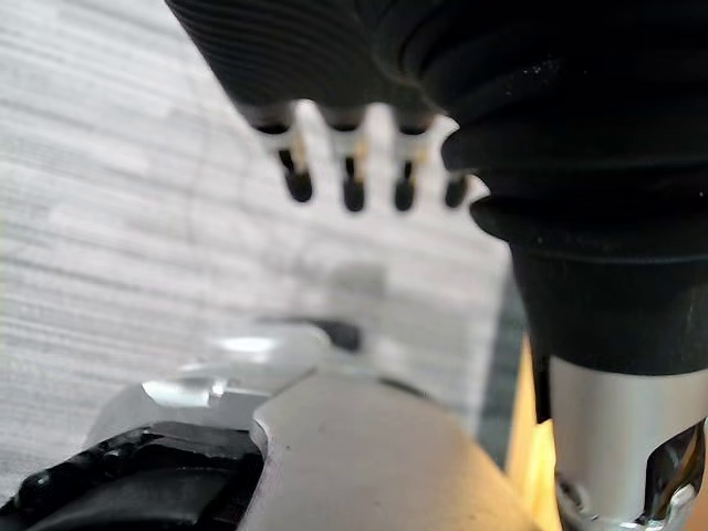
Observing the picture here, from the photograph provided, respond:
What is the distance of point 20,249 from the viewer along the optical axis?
479 millimetres

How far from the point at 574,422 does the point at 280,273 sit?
0.519 m

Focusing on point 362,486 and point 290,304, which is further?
point 290,304

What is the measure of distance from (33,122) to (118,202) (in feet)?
0.551

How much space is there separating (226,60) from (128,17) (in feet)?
2.222

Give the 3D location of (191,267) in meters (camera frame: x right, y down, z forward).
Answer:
(-0.272, -0.014, 0.528)

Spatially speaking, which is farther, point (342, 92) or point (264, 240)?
point (264, 240)

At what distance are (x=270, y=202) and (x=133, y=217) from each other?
20.5cm

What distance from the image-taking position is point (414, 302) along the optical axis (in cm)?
59.9

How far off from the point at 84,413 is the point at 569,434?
0.627 m

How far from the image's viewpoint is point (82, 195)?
0.503 meters

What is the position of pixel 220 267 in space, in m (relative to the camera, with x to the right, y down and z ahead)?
(-0.231, -0.014, 0.536)

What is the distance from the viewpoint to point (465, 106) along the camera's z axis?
0.062 metres

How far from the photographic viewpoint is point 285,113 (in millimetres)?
111

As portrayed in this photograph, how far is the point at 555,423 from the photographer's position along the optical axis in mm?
73

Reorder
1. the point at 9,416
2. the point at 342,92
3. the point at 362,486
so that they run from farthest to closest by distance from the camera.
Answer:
the point at 9,416, the point at 342,92, the point at 362,486

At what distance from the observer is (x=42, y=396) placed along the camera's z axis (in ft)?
1.545

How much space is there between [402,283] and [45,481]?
532mm

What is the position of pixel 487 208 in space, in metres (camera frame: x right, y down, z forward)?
(0.025, -0.014, 0.068)

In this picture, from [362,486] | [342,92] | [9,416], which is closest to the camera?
[362,486]

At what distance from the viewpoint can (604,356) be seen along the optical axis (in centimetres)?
6.1

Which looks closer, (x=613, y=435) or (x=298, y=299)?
(x=613, y=435)

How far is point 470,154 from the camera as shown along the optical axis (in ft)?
0.209
